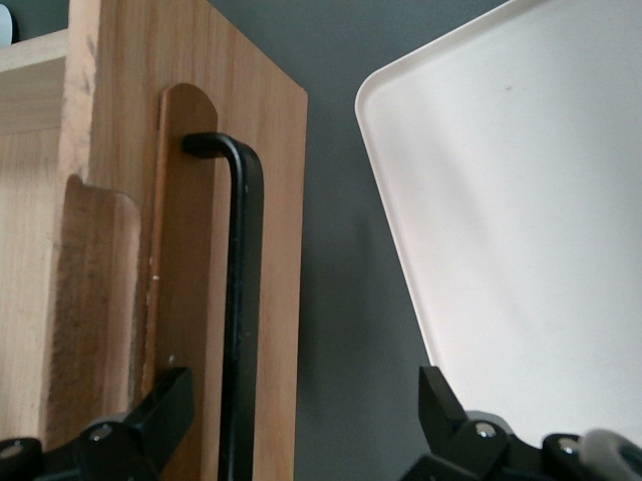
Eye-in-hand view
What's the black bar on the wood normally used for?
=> It's a handle, used for gripping and pulling the wooden piece it's attached to.
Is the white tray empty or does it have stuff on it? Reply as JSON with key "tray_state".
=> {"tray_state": "empty"}
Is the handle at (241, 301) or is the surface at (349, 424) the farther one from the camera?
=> The surface at (349, 424)
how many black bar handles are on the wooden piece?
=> There is one black bar handle.
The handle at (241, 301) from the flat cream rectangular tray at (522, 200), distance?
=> ~0.29 metres
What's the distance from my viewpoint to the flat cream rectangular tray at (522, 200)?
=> ~0.33 metres
